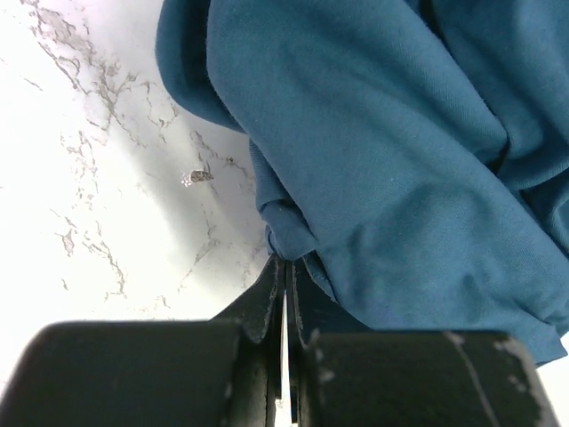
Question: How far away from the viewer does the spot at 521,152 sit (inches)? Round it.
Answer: 6

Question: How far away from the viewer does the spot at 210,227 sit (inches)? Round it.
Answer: 7

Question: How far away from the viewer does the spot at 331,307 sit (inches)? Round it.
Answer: 3

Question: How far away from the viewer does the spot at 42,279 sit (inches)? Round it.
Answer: 7

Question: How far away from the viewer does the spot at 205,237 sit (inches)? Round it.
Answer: 7

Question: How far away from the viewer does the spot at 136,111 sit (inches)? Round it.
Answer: 6

